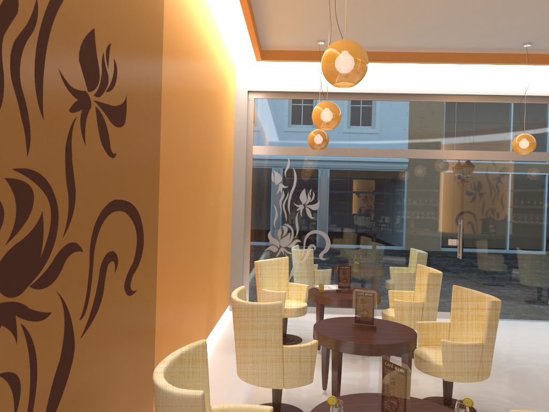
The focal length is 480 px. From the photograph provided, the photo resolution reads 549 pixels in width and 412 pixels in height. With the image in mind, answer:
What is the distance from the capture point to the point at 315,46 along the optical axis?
6825 mm

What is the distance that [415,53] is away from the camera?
274 inches

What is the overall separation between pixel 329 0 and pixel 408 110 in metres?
2.78

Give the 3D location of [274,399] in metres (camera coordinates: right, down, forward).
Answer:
(0.00, 1.57, 3.85)

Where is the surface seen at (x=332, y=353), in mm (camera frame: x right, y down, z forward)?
(462, 1169, 3775)

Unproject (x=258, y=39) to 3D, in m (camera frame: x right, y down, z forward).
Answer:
(-0.22, -2.27, 6.51)

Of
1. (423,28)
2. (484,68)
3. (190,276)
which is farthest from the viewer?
(484,68)

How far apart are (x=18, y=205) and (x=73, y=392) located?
1.00 metres

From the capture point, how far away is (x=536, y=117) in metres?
7.40

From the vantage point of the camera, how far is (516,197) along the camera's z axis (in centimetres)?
742

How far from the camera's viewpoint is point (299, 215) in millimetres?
7574

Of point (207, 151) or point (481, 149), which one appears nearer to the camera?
point (207, 151)

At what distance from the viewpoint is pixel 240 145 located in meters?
7.52

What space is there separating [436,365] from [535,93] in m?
5.30

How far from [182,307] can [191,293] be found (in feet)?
1.31

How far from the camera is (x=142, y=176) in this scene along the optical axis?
10.3 feet

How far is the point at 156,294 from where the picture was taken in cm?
353

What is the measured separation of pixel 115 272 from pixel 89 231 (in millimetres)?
436

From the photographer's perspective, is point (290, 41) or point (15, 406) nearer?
point (15, 406)

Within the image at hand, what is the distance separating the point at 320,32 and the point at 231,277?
387 cm

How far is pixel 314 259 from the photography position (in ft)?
24.8

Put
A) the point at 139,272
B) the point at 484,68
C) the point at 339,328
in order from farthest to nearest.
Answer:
1. the point at 484,68
2. the point at 339,328
3. the point at 139,272

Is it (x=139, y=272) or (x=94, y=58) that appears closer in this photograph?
(x=94, y=58)
